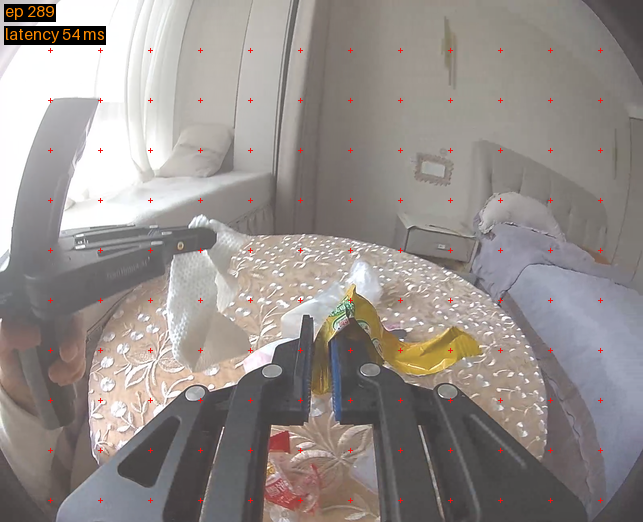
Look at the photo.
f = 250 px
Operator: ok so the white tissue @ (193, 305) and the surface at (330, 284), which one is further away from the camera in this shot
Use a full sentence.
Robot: Of the two, the white tissue @ (193, 305) and the surface at (330, 284), the farther is the surface at (330, 284).
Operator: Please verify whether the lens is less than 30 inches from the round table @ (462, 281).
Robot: Yes
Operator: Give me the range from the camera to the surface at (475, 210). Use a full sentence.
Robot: The picture puts the surface at (475, 210) at a depth of 53.8 inches.
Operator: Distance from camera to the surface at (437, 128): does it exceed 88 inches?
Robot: No
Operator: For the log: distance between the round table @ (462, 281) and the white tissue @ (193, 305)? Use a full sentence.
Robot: The round table @ (462, 281) and the white tissue @ (193, 305) sit about 23.0 inches from each other.
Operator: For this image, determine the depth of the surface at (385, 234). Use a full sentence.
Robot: From the look of it, the surface at (385, 234) is 67.0 inches from the camera.
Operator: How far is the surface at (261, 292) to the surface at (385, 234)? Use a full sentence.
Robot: As the crow flies, the surface at (261, 292) to the surface at (385, 234) is 55.4 inches.
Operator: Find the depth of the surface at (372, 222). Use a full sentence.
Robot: The surface at (372, 222) sits 66.2 inches from the camera.
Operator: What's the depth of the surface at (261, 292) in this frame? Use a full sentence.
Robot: Seen from the camera, the surface at (261, 292) lies at a depth of 17.3 inches.
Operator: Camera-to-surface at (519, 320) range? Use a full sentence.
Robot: Looking through the camera, the surface at (519, 320) is about 31.3 inches away.
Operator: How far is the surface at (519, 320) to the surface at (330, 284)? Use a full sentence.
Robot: Measured in 3D, the distance from the surface at (519, 320) to the surface at (330, 284) is 36.3 inches.
